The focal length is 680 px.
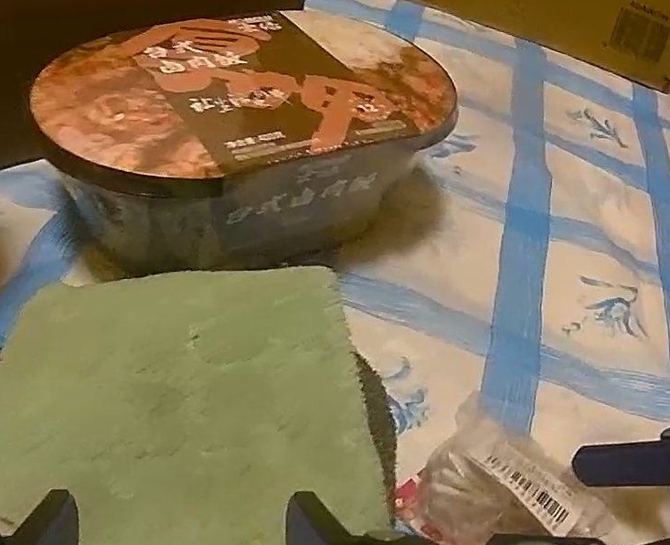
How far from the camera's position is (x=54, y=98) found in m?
0.27

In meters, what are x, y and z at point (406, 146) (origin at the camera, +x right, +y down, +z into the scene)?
(0.034, -0.057, 0.308)

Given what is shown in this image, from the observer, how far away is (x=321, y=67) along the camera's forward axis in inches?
13.00

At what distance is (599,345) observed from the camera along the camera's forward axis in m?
0.35

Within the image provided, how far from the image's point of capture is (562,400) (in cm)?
32.4

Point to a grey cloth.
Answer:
(379, 415)

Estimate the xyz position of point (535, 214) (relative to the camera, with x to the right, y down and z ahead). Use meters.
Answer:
(0.129, -0.038, 0.423)

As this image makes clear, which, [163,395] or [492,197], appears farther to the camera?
[492,197]

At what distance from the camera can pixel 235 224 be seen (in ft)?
0.96

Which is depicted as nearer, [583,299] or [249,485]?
[249,485]

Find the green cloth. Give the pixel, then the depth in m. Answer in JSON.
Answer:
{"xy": [174, 438], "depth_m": 0.206}

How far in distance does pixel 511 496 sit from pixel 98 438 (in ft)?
0.49

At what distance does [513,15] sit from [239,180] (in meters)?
0.46

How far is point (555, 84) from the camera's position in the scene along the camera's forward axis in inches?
22.05

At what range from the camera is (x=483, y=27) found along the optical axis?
2.004ft

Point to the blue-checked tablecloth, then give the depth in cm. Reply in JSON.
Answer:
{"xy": [567, 237], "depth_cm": 41.4}

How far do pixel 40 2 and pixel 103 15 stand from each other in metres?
0.04

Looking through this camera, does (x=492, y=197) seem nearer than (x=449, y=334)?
No

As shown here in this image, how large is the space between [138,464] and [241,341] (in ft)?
0.17

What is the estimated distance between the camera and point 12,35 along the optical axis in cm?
30.4
